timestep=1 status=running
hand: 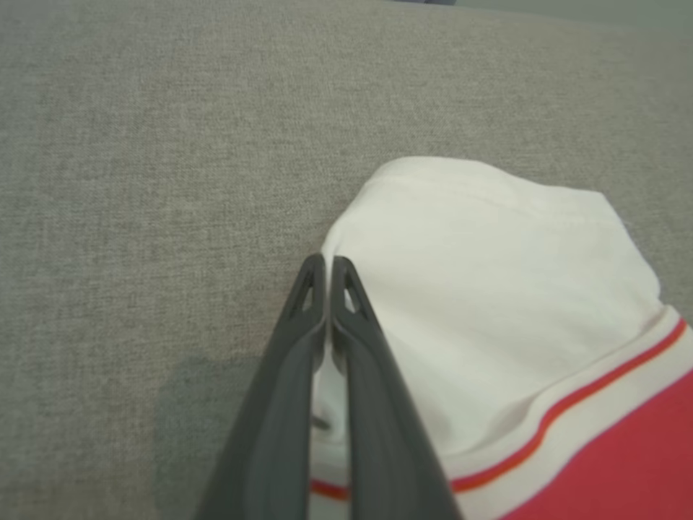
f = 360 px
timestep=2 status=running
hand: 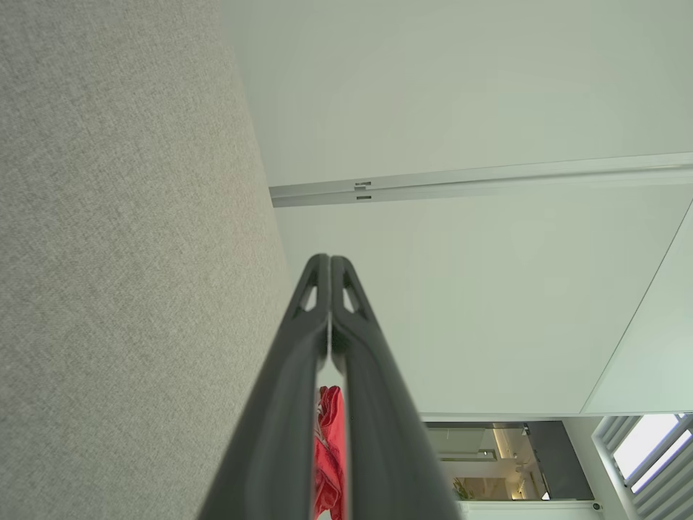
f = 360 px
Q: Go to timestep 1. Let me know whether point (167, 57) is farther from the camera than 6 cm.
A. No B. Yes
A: B
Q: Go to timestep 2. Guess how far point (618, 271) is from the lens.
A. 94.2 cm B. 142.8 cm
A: A
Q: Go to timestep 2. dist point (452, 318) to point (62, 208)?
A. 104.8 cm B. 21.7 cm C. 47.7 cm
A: A
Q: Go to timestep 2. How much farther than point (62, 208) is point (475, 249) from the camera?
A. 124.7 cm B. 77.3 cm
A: B
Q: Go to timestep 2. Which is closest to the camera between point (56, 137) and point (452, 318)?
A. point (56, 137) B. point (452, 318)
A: A
